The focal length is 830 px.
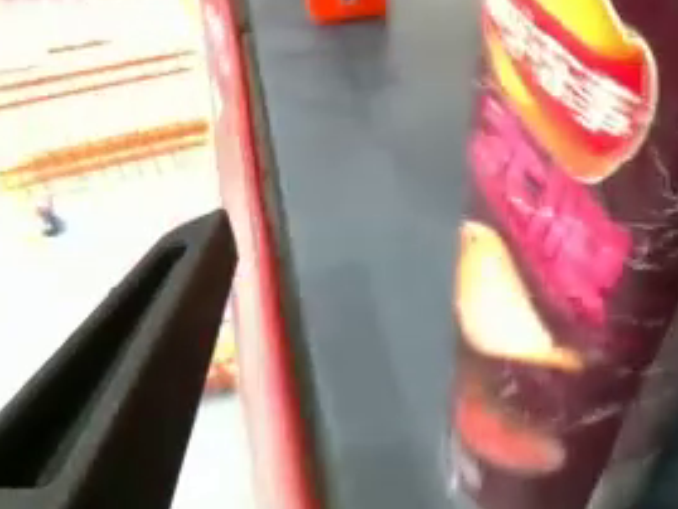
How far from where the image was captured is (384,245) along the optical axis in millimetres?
335

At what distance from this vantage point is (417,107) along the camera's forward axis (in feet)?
1.270

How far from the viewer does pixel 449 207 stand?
1.130 feet

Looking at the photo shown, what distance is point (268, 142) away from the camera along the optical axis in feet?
1.272

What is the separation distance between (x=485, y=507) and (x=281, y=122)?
0.687ft

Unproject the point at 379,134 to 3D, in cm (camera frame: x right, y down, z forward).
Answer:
(1.9, -5.4, 37.7)

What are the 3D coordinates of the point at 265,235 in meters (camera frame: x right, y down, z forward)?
(-0.028, -0.008, 0.346)

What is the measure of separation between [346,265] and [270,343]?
0.044 m

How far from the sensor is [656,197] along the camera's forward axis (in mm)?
137

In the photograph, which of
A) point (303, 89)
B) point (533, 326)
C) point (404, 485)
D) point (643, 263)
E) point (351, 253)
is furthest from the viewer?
point (303, 89)

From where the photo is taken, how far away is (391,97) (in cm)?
39.4

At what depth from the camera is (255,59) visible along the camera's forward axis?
422mm

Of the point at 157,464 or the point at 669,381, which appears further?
the point at 669,381

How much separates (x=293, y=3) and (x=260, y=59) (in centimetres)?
4.5

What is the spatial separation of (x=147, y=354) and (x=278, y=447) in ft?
0.637

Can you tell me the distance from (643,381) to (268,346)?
16.3 centimetres

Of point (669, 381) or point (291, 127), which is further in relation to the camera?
point (291, 127)

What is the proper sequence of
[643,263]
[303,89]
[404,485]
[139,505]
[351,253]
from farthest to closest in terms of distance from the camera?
[303,89]
[351,253]
[404,485]
[643,263]
[139,505]

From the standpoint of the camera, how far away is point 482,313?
19.2 cm

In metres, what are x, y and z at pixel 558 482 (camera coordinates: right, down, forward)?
(0.058, 0.061, 0.213)

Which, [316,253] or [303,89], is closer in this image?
[316,253]

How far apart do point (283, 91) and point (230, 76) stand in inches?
1.29

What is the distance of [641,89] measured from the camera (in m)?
0.124
